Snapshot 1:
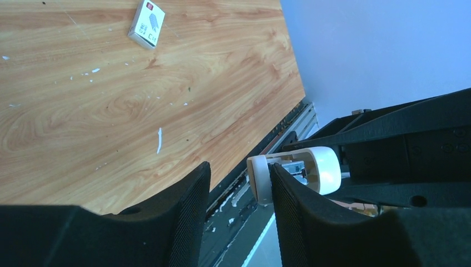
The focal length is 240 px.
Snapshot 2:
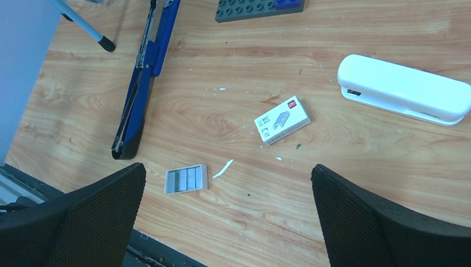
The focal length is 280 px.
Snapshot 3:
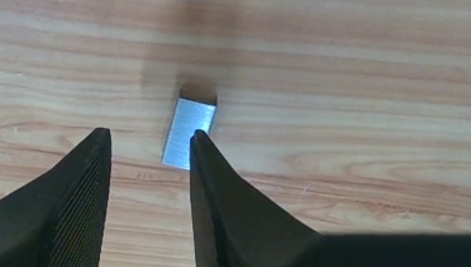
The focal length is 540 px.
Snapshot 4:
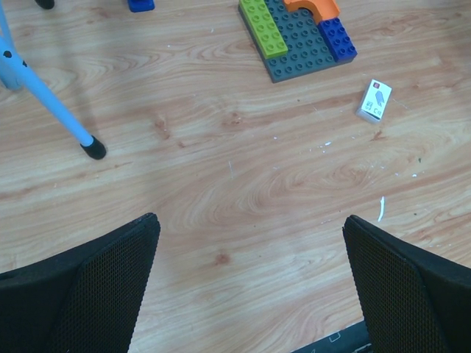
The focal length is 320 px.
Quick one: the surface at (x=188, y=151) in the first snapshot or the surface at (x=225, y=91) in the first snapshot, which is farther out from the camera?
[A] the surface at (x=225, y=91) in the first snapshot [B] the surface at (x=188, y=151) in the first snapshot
A
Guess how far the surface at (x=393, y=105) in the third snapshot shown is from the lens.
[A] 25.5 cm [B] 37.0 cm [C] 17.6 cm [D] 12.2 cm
C
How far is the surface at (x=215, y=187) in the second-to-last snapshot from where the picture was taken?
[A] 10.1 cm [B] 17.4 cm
A
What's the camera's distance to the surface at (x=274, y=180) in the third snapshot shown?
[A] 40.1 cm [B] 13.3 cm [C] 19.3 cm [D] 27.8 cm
C
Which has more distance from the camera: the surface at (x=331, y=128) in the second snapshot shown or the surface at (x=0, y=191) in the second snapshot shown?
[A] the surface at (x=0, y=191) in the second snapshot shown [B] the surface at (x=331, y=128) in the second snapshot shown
A
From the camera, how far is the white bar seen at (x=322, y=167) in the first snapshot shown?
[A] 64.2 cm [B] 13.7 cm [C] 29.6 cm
B
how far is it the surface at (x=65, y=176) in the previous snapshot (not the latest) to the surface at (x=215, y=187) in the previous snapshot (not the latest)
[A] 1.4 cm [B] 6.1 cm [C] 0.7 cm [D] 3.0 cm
D
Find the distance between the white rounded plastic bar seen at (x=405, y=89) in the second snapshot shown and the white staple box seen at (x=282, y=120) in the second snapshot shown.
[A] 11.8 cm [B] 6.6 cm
A
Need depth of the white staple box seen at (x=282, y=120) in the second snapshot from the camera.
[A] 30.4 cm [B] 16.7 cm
A
